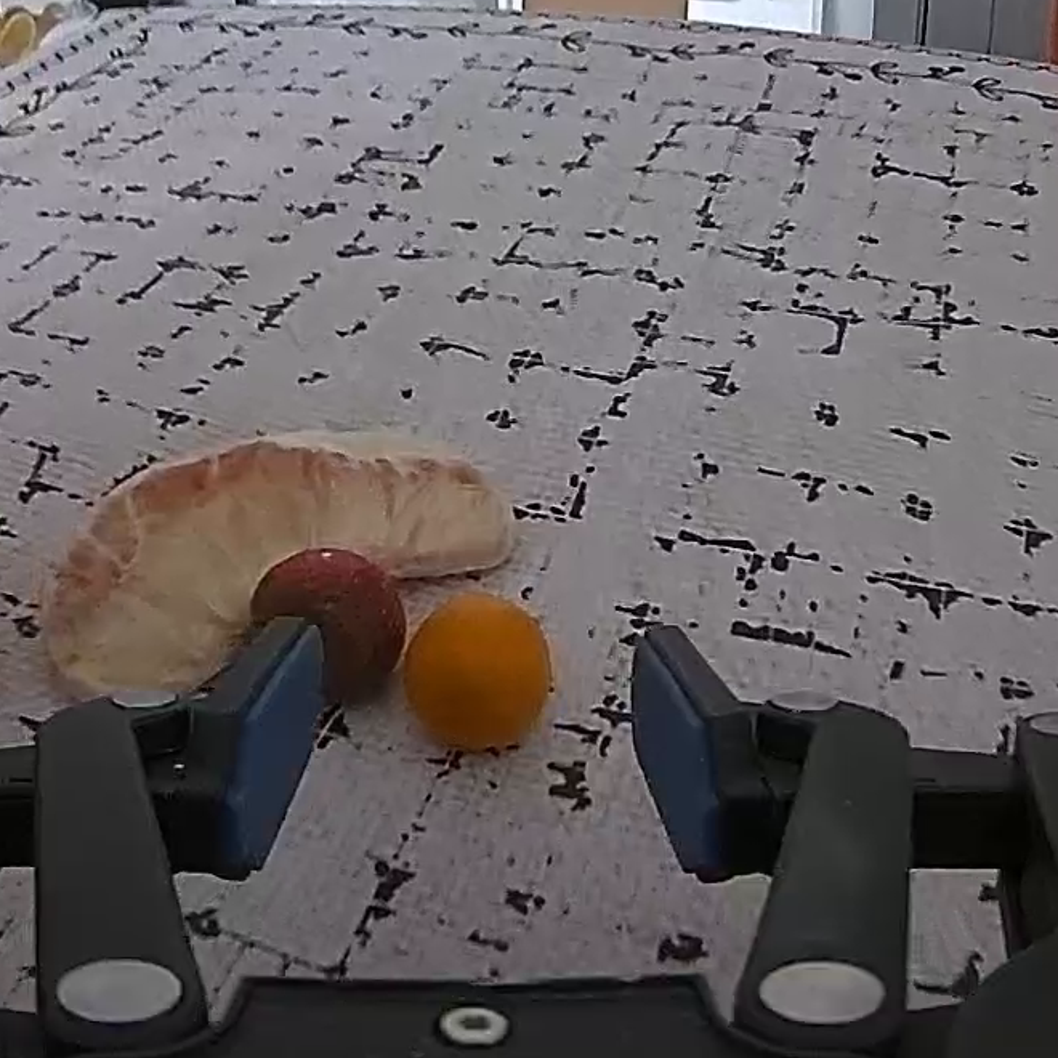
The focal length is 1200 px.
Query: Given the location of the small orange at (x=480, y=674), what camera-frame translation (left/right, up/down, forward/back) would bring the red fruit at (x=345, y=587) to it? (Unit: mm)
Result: 22 mm right; 12 mm down; 10 mm back
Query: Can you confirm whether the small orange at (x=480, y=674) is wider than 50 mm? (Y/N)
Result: N
